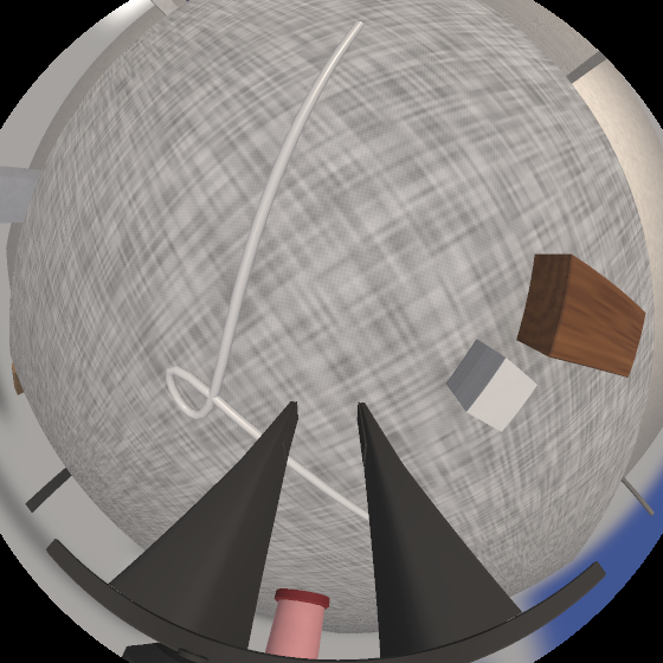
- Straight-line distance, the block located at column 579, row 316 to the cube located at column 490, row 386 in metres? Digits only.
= 0.056
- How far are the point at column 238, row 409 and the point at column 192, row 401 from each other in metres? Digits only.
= 0.033
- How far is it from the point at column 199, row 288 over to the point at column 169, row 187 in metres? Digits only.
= 0.063
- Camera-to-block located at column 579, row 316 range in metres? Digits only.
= 0.066
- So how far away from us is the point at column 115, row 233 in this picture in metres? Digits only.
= 0.105
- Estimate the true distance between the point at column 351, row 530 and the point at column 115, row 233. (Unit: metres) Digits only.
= 0.278
